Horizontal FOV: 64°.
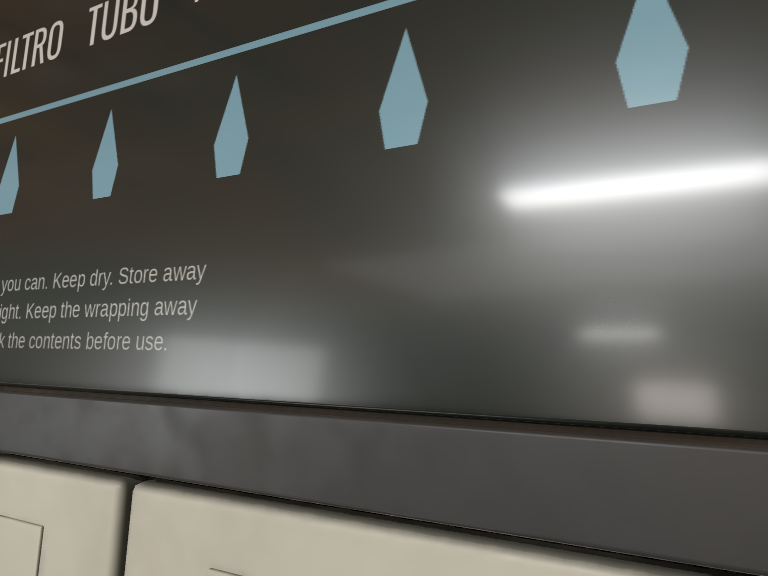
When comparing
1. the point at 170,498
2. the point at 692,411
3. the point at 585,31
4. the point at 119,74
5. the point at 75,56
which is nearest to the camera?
the point at 692,411

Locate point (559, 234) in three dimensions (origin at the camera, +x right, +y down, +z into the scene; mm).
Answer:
(70, -21, 249)

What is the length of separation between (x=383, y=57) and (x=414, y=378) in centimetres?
15.8

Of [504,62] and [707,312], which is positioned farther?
[504,62]

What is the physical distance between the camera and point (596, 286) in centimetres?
23.9

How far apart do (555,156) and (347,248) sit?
104 mm

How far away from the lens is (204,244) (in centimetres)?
34.7

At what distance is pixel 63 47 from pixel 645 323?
43.8cm

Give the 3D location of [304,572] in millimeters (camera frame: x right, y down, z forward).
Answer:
(-32, 113, 246)

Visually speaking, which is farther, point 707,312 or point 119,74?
point 119,74

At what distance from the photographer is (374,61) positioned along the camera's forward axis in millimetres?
308

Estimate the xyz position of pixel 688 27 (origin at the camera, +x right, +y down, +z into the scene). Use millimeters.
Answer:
(116, -99, 236)

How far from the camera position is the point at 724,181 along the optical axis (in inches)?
8.75

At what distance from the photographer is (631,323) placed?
230mm

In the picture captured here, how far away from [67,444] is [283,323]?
13.3 cm

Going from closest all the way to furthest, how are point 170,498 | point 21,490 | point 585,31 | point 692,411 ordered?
point 692,411
point 585,31
point 170,498
point 21,490

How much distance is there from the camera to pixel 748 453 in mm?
177

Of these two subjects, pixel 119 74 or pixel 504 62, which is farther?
pixel 119 74

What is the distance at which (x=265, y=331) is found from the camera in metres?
0.316

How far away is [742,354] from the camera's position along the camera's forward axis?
21.1 centimetres

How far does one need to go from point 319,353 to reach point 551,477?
0.432 feet

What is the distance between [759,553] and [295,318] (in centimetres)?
20.9

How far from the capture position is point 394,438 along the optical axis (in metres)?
0.232
